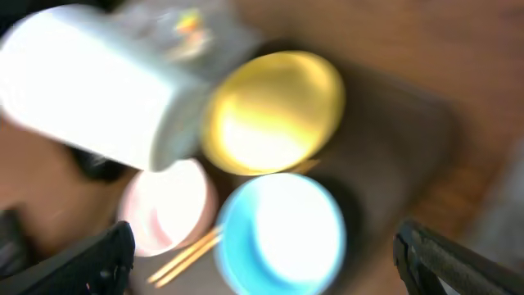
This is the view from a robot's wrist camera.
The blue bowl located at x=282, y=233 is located 21 cm from the end effector's fingertips.
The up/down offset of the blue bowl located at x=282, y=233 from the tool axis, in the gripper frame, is 14 cm down.
